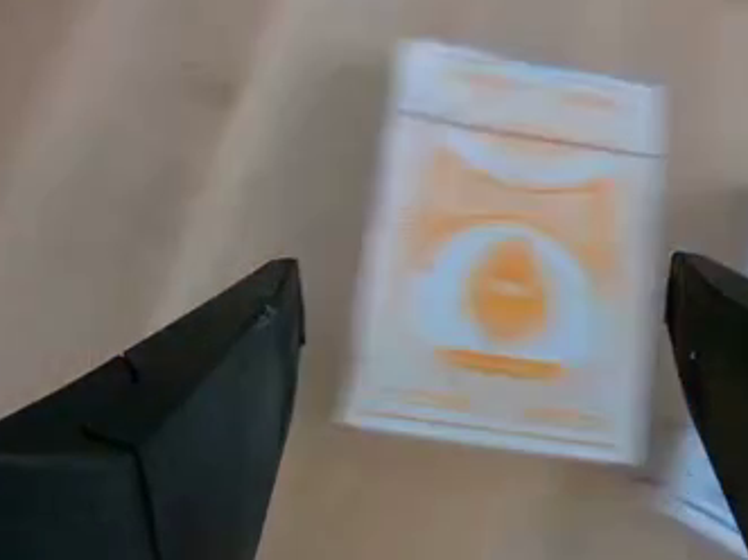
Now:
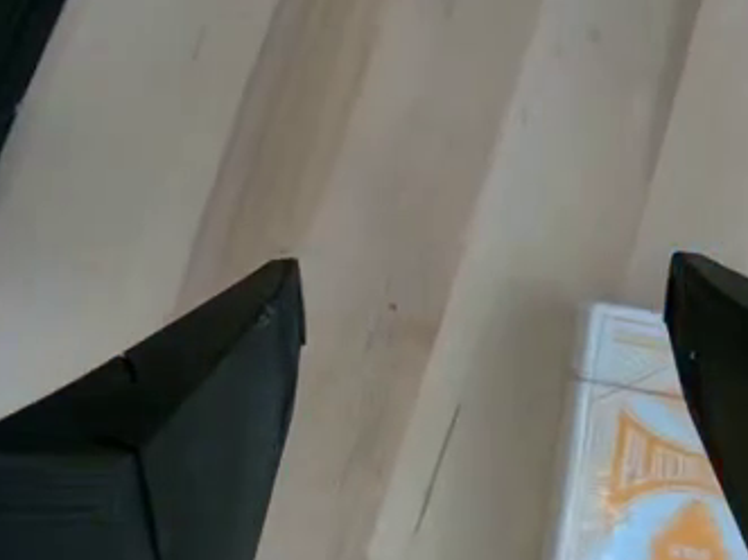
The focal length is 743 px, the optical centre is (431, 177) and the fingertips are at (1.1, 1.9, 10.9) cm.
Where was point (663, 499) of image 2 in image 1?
[480, 231]
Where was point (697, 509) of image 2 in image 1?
[516, 244]
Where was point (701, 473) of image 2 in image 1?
[524, 210]
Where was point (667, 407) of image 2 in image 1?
[486, 143]
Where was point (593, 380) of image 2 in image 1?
[408, 113]
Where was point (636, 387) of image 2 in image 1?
[452, 121]
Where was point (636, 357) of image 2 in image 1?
[454, 92]
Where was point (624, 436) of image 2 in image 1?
[440, 172]
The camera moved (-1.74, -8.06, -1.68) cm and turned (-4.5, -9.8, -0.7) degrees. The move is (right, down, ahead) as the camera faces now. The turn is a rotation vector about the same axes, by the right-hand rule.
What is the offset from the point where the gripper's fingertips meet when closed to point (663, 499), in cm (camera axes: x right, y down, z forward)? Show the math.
Same point in image 1: (480, 231)
Lens distortion: small
Corrected for the turn = (480, 231) rotated by (4.5, 9.8, 0.7) degrees = (610, 174)
Disparity in y = 174 − 499 = -325 px
Pixels from centre = 174 − 177 = -3 px
Depth = (focal length × move down − pixels from centre × move ahead) ÷ disparity = (743 × (-8.06) − (-3) × (-1.68)) ÷ (-325) = (-5988.58 − 5.04) ÷ (-325) = -5993.62 ÷ (-325) = 18.4 cm
Right of the camera = (x − centre x) × depth ÷ focal length = (663 − 431) × 18.4 ÷ 743 = 5.7 cm
Down from the camera = (y − centre y) × depth ÷ focal length = (499 − 177) × 18.4 ÷ 743 = 8.0 cm
Offset = (right, down, depth) − fingertips = (5.7, 8.0, 18.4) − (1.1, 1.9, 10.9) = (4.6, 6.1, 7.5) cm
Would the fingertips close on that exact spot? no
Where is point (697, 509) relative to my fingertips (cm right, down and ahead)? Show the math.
Same point in image 1: (516, 244)
Lens distortion: small
Corrected for the turn = (516, 244) rotated by (4.5, 9.8, 0.7) degrees = (648, 188)
Disparity in y = 188 − 509 = -321 px
Pixels from centre = 188 − 177 = 11 px
Depth = (focal length × move down − pixels from centre × move ahead) ÷ disparity = (743 × (-8.06) − 11 × (-1.68)) ÷ (-321) = (-5988.58 − (-18.48)) ÷ (-321) = -5970.1 ÷ (-321) = 18.6 cm
Right of the camera = (x − centre x) × depth ÷ focal length = (697 − 431) × 18.6 ÷ 743 = 6.7 cm
Down from the camera = (y − centre y) × depth ÷ focal length = (509 − 177) × 18.6 ÷ 743 = 8.3 cm
Offset = (right, down, depth) − fingertips = (6.7, 8.3, 18.6) − (1.1, 1.9, 10.9) = (5.6, 6.4, 7.7) cm
Would the fingertips close on that exact spot? no
